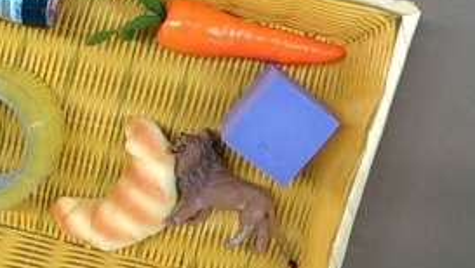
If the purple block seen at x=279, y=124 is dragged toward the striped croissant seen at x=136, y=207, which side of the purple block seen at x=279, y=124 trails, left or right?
right

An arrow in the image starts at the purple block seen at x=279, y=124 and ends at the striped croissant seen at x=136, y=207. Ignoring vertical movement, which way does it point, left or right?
left

